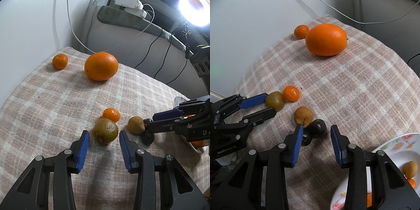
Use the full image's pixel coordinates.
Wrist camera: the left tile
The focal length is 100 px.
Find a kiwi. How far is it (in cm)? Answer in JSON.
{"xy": [106, 132], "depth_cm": 11.4}
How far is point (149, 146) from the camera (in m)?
0.15
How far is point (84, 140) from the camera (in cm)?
9.9
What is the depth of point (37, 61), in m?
0.18
